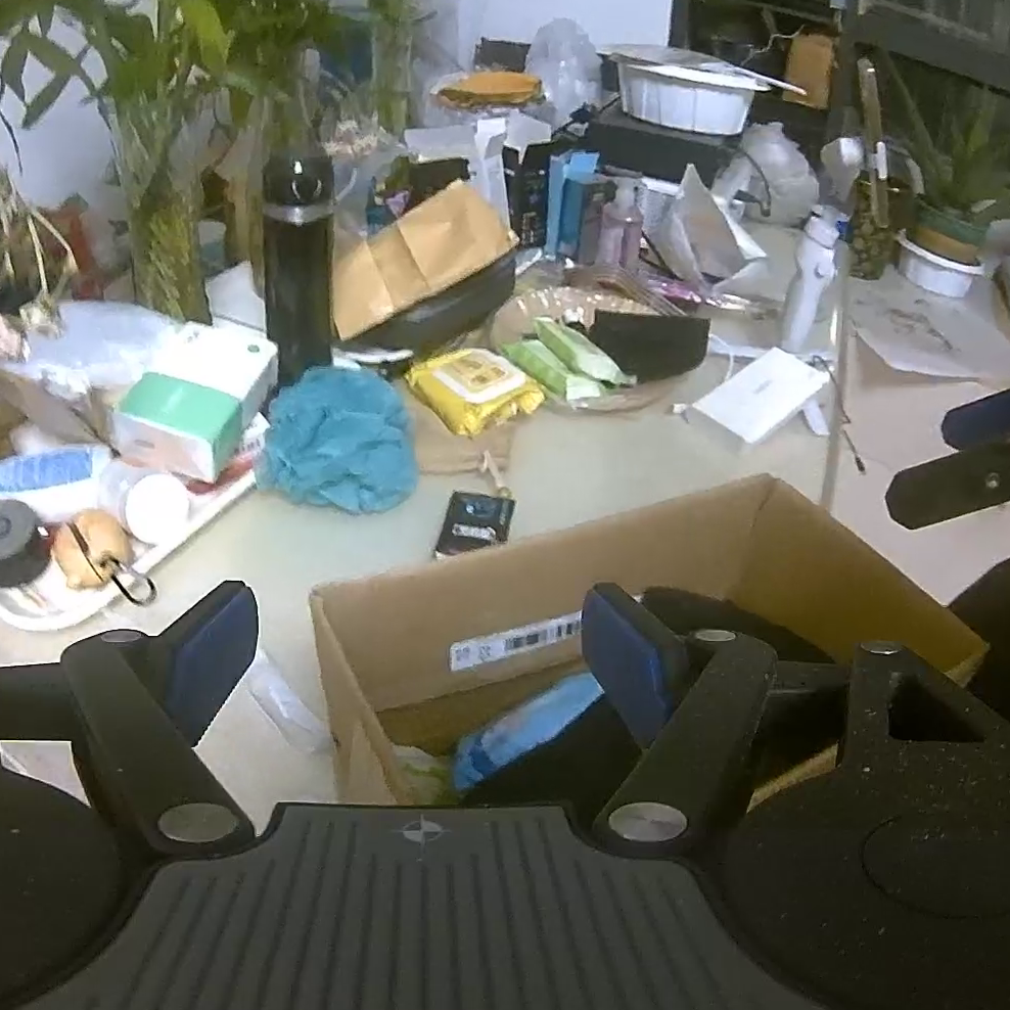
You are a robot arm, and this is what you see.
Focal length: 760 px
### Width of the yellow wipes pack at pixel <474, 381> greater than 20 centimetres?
no

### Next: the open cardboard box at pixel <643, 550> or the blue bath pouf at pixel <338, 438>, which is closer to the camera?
open cardboard box

